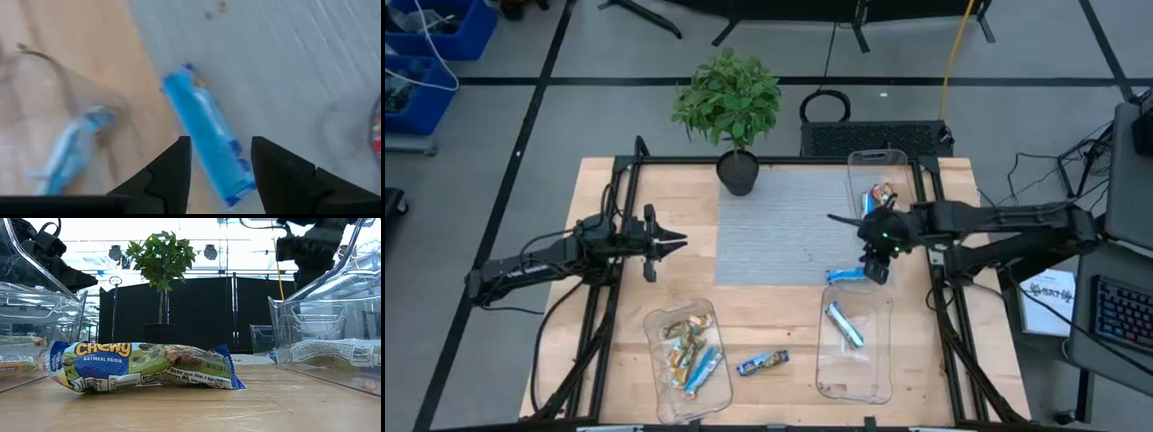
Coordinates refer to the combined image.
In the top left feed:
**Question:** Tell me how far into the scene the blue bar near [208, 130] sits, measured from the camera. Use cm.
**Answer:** The depth is 22.0 cm.

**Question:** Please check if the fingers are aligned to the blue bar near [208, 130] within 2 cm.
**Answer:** No.

